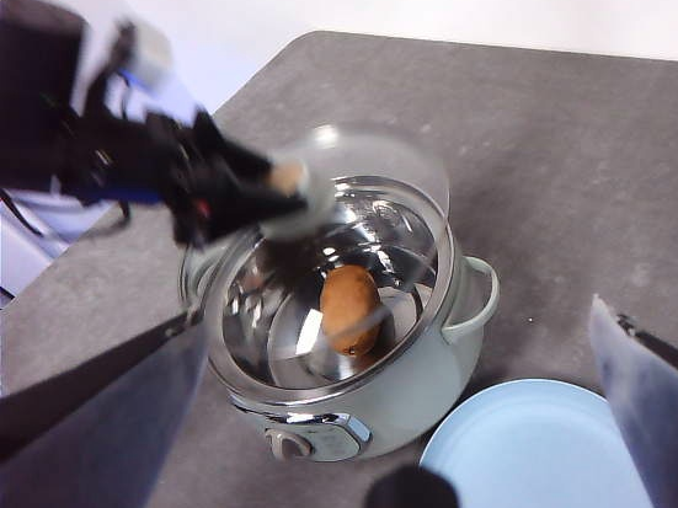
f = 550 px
how far forward along the approach axis is the potato at (348, 298) relative to the finger tips
Report lengths in cm. Use a full sentence.
=> Ignoring sideways offset, the potato at (348, 298) is ahead of the fingertips along the gripper's pointing direction by 32cm.
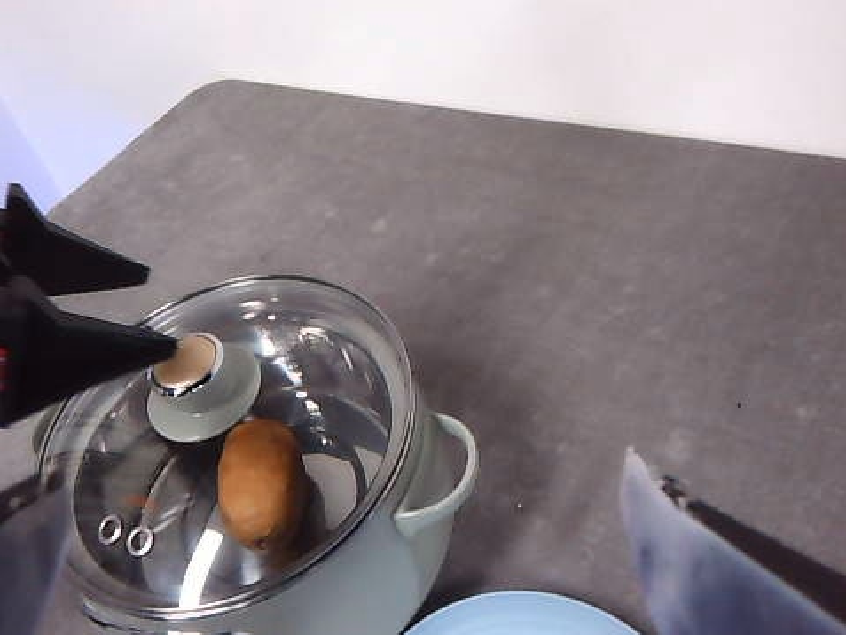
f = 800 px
how far forward along the approach axis is the potato at (261, 483) relative to the finger tips
Report lengths in cm. Use a full sentence.
=> Ignoring sideways offset, the potato at (261, 483) is ahead of the fingertips along the gripper's pointing direction by 30cm.
